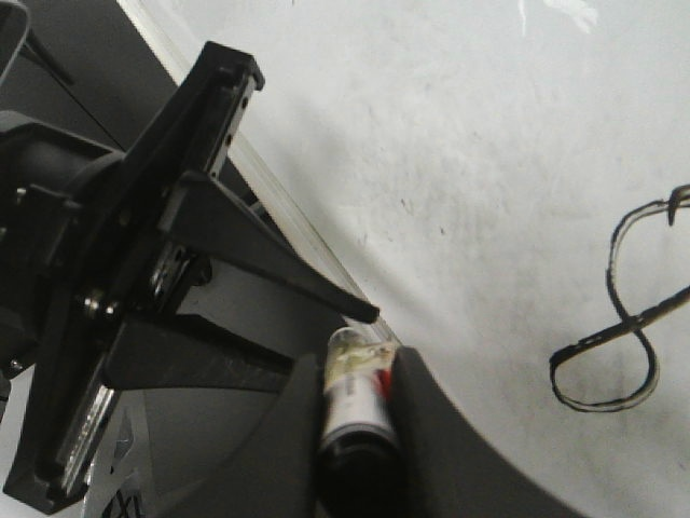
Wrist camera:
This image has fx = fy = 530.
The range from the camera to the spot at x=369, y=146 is 26 cm.
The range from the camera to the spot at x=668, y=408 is 18 cm.
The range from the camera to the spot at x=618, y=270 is 18 cm.
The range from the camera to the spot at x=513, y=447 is 23 cm.
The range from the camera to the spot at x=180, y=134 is 17 cm.
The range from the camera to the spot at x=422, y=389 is 9 cm.
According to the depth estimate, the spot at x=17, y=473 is 17 cm from the camera.
